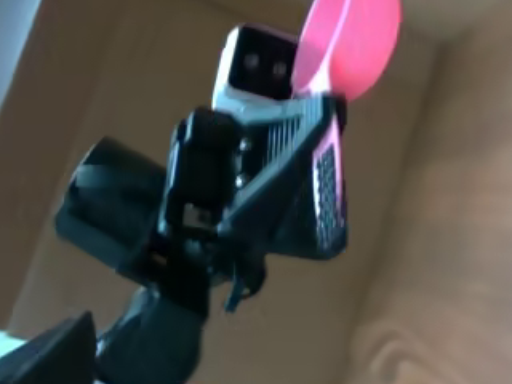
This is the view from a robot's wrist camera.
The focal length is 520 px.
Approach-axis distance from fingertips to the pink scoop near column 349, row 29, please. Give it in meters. about 0.163 m
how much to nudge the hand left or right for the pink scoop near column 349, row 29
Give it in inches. 0.6 in right
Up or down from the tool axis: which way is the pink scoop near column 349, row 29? up
